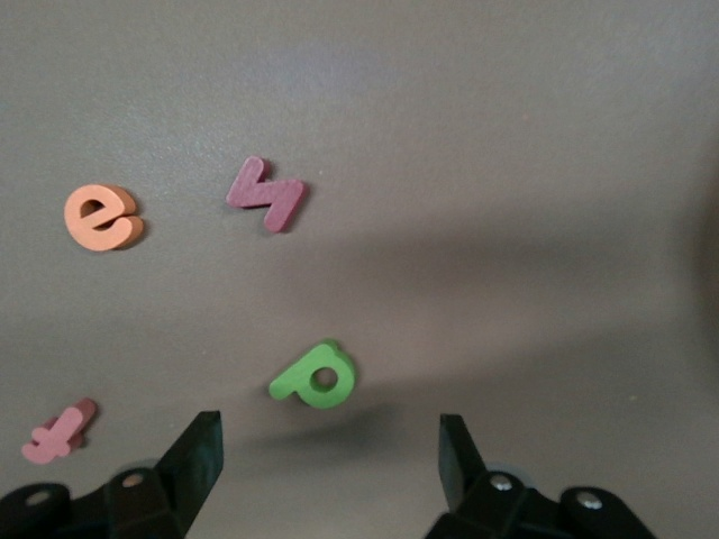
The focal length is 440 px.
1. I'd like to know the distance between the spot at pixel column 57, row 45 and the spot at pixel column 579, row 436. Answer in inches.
It comes to 10.3 inches.
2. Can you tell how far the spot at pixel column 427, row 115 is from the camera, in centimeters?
16.4 centimeters.
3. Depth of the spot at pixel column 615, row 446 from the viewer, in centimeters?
About 18.2 centimeters from the camera.
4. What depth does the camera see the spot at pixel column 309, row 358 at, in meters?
The spot at pixel column 309, row 358 sits about 0.173 meters away.
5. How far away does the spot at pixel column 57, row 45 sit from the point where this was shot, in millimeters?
Depth: 164 millimeters.
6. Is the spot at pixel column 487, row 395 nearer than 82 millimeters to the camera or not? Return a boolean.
false
